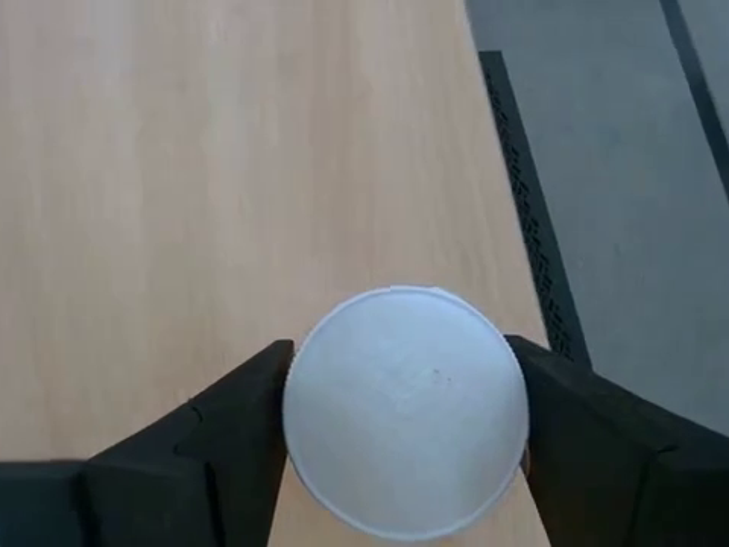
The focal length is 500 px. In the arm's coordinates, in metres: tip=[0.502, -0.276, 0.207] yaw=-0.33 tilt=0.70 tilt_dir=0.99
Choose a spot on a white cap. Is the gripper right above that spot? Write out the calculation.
White cap: at (406, 414)
Going straight down, the gripper lands at: (397, 361)
Error right in the picture ≈ -0.004 m
Error up in the picture ≈ -0.012 m
Picture right, in the arm's axes = (cos(yaw), sin(yaw)) = (cos(-0.33), sin(-0.33)) = (0.946, -0.324)
Picture up, in the arm's axes = (-sin(yaw), cos(yaw)) = (0.324, 0.946)
Move = error right · picture right + error up · picture up = -0.004 · (0.946, -0.324) + (-0.012) · (0.324, 0.946) = (-0.008, -0.010) m
Target = tip + move = (0.502, -0.276) + (-0.008, -0.010) = (0.494, -0.286) m
Length of the move = √((-0.008)² + (-0.010)²) = 0.013 m
Lined up (within 0.02 m)? 0.013 < 0.02, so yes
